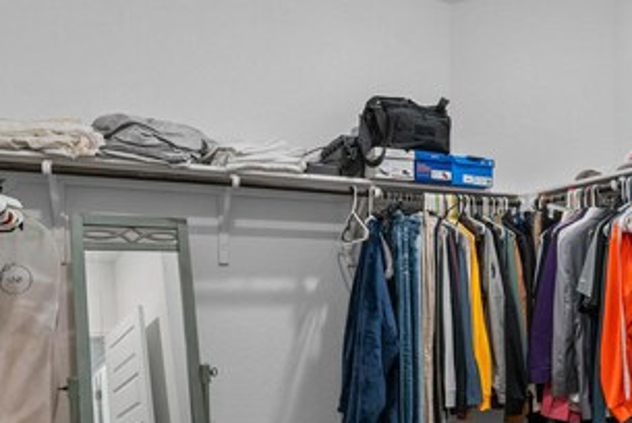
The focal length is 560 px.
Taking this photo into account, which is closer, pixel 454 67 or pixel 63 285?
pixel 63 285

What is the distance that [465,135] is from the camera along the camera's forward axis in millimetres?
3004

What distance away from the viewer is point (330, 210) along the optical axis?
2.67 meters

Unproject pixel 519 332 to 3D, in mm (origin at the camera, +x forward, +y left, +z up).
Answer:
(2232, -859, -512)

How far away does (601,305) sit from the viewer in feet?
6.61

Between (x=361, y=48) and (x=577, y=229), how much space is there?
141 cm

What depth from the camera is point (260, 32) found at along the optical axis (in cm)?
274

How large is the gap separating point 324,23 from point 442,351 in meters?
1.68

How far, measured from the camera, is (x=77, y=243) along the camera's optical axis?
6.49 feet

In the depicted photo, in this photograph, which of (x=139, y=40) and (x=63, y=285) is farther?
(x=139, y=40)

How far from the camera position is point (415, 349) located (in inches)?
84.9

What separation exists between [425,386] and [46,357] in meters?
1.38

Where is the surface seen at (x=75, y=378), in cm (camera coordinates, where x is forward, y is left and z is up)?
(185, 78, -56)

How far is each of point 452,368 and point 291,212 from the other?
39.9 inches

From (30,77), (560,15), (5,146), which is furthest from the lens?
(560,15)

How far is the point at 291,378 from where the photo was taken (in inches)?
99.2

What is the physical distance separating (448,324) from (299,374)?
762 millimetres

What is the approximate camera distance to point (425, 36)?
3.07 m

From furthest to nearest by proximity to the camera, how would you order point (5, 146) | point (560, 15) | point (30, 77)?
point (560, 15), point (30, 77), point (5, 146)

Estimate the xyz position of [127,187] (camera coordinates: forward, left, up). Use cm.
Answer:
(239, 75, 8)

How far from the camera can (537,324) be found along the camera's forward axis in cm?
219

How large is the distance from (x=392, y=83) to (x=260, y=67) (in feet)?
2.28

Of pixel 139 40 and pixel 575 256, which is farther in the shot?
pixel 139 40
